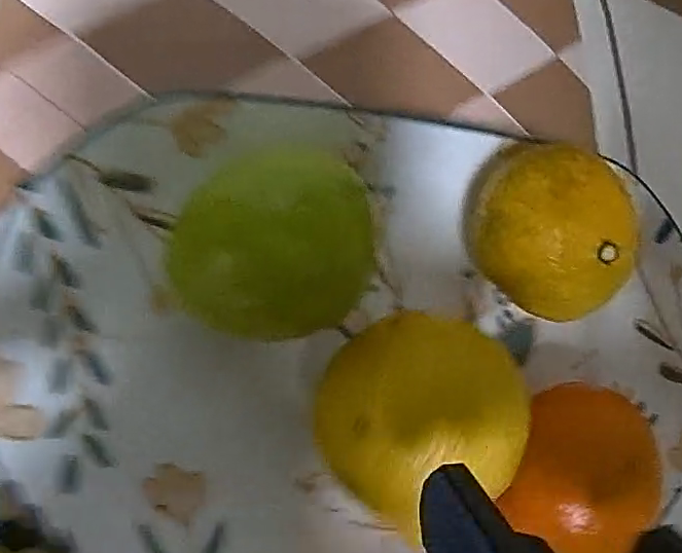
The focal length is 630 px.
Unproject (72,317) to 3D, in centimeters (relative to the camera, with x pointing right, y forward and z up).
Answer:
(-8.2, 18.1, -1.2)

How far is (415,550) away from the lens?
0.647ft

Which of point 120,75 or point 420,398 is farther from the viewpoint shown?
point 120,75

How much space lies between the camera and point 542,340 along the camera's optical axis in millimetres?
234

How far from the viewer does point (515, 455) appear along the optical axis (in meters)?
0.165

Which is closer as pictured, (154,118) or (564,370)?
(154,118)

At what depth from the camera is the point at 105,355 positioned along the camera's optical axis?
7.28 inches

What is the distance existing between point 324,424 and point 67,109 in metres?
0.138

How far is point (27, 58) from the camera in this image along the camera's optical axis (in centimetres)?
19.9

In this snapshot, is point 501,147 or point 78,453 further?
point 501,147

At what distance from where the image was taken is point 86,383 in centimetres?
18.1

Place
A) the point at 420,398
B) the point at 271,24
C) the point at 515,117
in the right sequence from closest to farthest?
the point at 420,398 < the point at 271,24 < the point at 515,117

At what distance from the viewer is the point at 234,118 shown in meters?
0.193

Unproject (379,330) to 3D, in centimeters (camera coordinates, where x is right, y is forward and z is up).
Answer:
(1.1, 17.3, -1.5)

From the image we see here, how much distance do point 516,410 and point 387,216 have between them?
84 millimetres

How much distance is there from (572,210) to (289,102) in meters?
0.094

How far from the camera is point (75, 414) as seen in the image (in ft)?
0.579

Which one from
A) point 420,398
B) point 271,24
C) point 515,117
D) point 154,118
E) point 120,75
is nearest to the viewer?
point 420,398

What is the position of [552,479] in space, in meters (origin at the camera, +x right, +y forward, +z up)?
(0.067, 0.178, -0.060)

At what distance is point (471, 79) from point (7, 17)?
186 mm

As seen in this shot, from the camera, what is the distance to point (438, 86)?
247 millimetres

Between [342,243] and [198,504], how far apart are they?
0.307 feet
